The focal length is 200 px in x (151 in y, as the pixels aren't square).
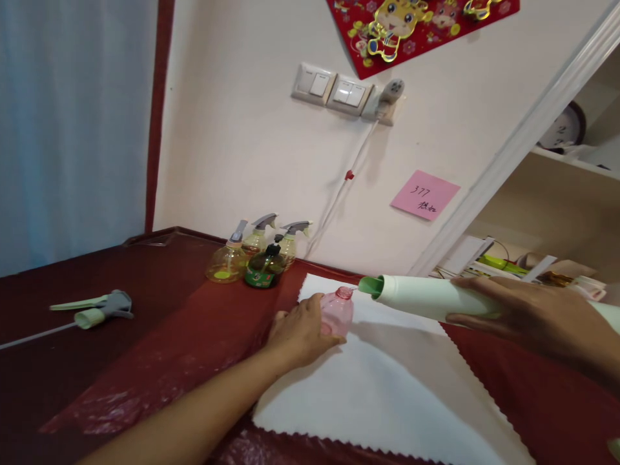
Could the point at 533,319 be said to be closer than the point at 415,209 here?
Yes

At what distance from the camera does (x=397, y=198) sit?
0.547 meters

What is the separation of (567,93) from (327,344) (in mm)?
830

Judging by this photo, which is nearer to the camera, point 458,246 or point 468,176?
point 468,176

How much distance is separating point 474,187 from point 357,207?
0.321 meters

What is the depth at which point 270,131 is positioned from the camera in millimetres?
524

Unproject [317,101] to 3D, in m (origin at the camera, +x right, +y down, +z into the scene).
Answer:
(0.019, -0.403, 0.473)

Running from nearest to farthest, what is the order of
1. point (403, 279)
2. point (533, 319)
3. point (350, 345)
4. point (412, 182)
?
point (533, 319), point (403, 279), point (350, 345), point (412, 182)

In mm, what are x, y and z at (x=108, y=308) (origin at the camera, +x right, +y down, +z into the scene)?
(-312, 156, 346)

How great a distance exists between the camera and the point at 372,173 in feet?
1.731

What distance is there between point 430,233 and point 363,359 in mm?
451

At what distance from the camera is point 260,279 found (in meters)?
0.461

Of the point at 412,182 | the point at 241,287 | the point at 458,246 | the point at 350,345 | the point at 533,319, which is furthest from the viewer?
the point at 458,246

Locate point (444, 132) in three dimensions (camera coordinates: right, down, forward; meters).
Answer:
(0.332, -0.327, 0.476)

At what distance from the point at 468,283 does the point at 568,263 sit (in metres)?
1.232

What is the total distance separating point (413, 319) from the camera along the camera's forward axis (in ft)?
1.603

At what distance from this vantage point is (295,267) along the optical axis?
59.3cm

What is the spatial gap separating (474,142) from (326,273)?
0.597 metres

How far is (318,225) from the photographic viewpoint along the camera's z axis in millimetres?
608

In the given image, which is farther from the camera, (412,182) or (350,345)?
(412,182)

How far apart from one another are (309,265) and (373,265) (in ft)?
0.666

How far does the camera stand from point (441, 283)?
259 millimetres

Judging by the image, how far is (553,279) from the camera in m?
0.874
